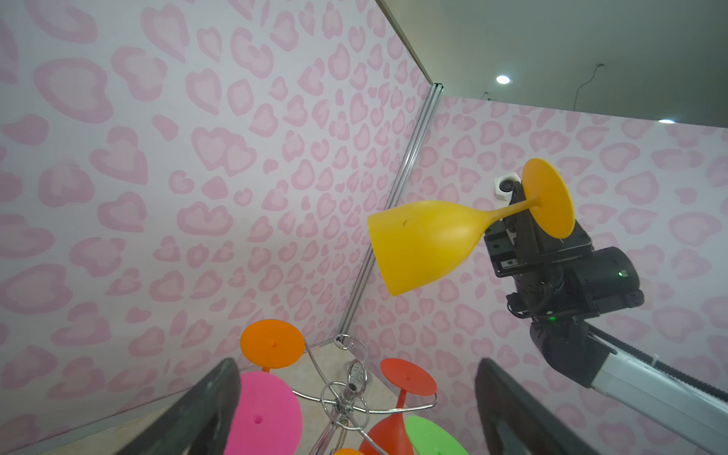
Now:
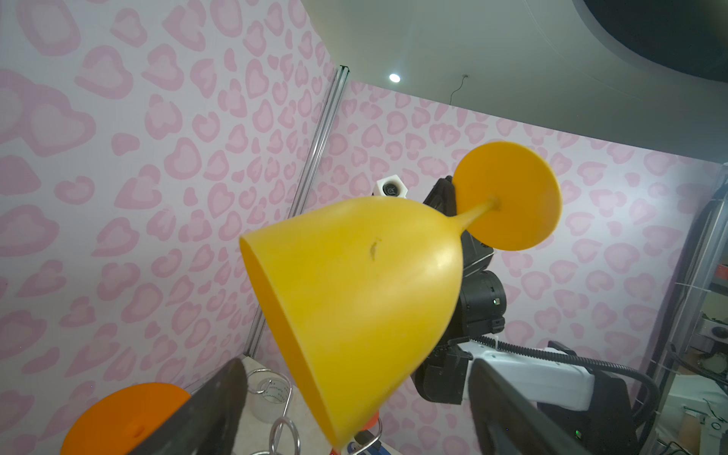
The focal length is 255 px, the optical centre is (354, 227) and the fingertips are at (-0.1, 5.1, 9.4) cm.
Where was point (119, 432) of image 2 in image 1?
[264, 342]
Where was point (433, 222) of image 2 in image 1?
[462, 213]
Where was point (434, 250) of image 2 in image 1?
[452, 227]
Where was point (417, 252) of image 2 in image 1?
[437, 227]
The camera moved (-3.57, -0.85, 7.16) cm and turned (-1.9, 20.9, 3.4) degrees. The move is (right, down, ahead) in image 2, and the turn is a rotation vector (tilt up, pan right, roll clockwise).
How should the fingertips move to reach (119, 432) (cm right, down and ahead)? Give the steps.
In image 1: (264, 342)
Lens distortion: small
With the camera's turn undone = (264, 342) rotated by (1.9, -20.9, -3.4) degrees = (150, 366)
Parallax in y = 366 - 432 = -66 px
Pixels from centre = 366 - 227 = 139 px
Depth = (focal length · move down - pixels from centre · move ahead) / parallax = (255 · (-0.85) - 139 · 7.16) / (-66) = (-216.75 - 995.24) / (-66) = -1211.99 / (-66) = 18.4 cm
Right of the camera ≈ -17.0 cm
Down from the camera ≈ 13.9 cm
Offset = (right, down, depth) - fingertips = (-17.0, 13.9, 18.4) - (-0.1, 5.1, 9.4) = (-16.9, 8.8, 9.0) cm
Between the fingers? no
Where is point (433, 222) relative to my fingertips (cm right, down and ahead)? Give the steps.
In image 1: (462, 213)
Lens distortion: small
With the camera's turn undone = (462, 213) rotated by (1.9, -20.9, -3.4) degrees = (362, 203)
Parallax in x = 362 - 433 = -71 px
Pixels from centre = 362 - 354 = 8 px
Depth = (focal length · move right - pixels from centre · move ahead) / parallax = (255 · (-3.57) - 8 · 7.16) / (-71) = (-910.35 - 57.28) / (-71) = -967.63 / (-71) = 13.6 cm
Right of the camera = (x - centre x) · depth / focal length = (433 - 354) · 13.6 / 255 = 4.2 cm
Down from the camera = (y - centre y) · depth / focal length = (222 - 227) · 13.6 / 255 = -0.3 cm
Offset = (right, down, depth) - fingertips = (4.2, -0.3, 13.6) - (-0.1, 5.1, 9.4) = (4.3, -5.4, 4.2) cm
Between the fingers? no
